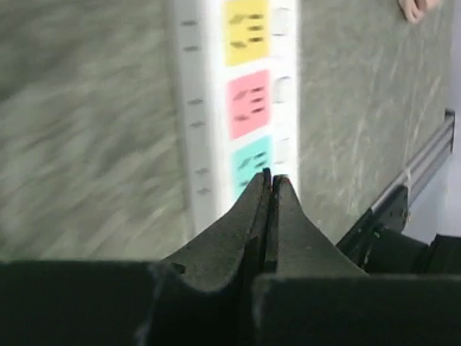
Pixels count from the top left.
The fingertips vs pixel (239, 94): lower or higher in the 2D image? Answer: lower
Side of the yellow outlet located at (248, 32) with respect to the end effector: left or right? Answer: left
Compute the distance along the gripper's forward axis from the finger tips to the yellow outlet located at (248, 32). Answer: approx. 0.119 m
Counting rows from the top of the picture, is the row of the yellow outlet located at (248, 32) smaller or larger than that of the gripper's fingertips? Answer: smaller
